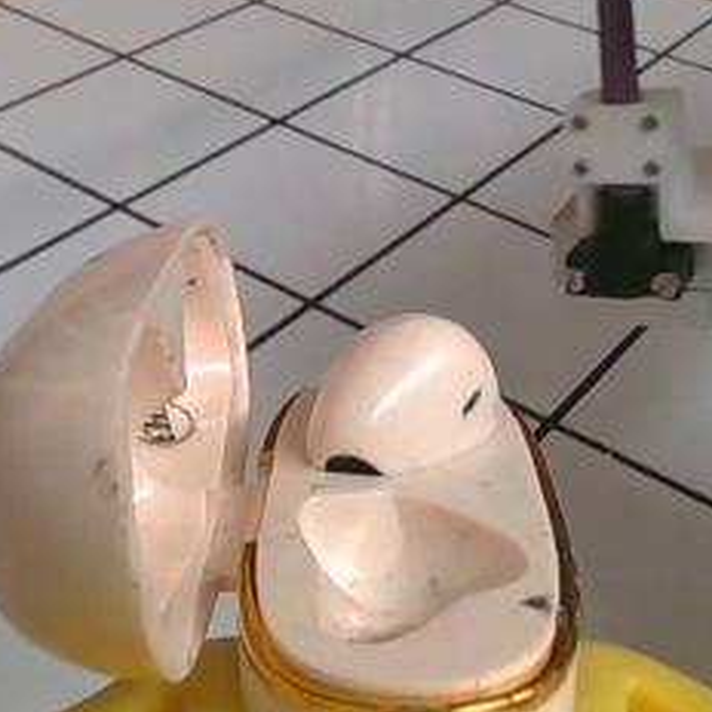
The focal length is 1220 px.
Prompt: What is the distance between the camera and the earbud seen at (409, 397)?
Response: ~9.0 cm

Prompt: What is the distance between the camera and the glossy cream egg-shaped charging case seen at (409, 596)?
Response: ~8.1 cm

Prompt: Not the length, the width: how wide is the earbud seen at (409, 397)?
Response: ~1.5 cm

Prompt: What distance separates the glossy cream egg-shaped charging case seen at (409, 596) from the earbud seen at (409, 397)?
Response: ~1.5 cm

